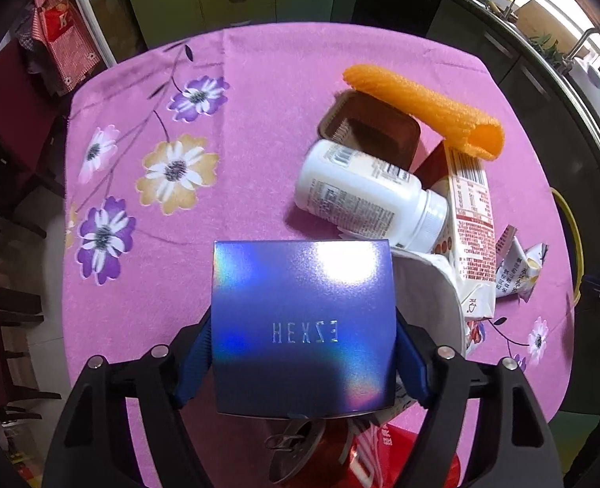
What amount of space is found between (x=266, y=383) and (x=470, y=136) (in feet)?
0.52

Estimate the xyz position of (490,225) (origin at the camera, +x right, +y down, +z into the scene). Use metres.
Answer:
(0.118, -0.011, 0.116)

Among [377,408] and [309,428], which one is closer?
[377,408]

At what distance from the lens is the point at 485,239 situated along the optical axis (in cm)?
11.2

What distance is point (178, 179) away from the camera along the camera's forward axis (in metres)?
0.17

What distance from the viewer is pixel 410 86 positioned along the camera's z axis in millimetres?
126

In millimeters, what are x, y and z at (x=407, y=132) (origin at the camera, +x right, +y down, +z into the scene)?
(86, -89, 167)

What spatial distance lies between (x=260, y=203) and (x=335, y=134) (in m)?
0.08

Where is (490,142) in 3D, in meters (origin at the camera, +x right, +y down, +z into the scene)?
(0.118, -0.062, 0.105)

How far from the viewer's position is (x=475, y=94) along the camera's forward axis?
22.3 cm

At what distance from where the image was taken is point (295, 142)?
180 millimetres

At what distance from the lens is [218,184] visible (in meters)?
0.17

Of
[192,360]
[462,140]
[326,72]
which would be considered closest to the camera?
[192,360]

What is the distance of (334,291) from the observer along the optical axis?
0.10 metres

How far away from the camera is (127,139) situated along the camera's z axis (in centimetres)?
17.6

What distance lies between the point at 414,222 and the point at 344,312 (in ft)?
0.20

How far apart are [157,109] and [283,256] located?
0.21 metres

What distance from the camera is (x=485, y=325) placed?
151 millimetres

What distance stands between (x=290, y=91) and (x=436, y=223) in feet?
0.57

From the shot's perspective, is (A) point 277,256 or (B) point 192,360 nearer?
(B) point 192,360

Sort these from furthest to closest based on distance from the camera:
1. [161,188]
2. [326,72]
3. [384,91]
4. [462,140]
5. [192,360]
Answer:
[326,72] → [161,188] → [384,91] → [462,140] → [192,360]

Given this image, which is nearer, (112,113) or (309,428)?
(309,428)

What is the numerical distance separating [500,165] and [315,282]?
26.5cm
